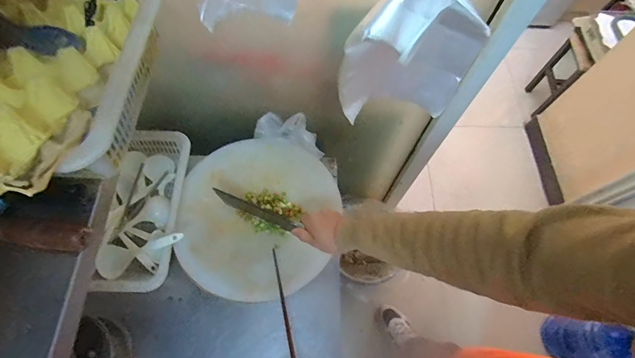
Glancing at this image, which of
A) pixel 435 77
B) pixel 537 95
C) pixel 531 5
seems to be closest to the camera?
pixel 531 5

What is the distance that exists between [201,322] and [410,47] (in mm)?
671

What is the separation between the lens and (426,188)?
64.29 inches

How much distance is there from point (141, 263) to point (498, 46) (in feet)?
2.719

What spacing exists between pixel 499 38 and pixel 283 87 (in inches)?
16.65

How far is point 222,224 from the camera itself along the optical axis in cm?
72.7

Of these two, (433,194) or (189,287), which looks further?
(433,194)

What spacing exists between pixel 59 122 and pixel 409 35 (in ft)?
1.564

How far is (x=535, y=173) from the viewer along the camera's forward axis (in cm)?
172.8

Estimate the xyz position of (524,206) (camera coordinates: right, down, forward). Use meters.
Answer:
(0.992, 0.131, 1.602)

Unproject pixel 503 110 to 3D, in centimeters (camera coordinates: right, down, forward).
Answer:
(108.1, -39.5, 194.2)

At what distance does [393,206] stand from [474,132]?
3.004ft

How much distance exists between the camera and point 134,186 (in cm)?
77.7

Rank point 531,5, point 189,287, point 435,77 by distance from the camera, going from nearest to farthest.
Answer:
point 531,5
point 435,77
point 189,287

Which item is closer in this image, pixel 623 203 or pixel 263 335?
pixel 263 335

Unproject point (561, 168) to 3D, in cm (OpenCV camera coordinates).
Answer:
(121.0, -5.1, 165.9)

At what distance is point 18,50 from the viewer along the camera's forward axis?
0.322m

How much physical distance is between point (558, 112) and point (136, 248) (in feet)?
5.904

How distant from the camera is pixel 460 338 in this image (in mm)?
1333

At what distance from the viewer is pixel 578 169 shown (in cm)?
161.4

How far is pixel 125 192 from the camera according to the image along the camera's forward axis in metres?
0.797

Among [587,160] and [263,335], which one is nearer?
[263,335]

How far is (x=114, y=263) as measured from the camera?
70.3cm
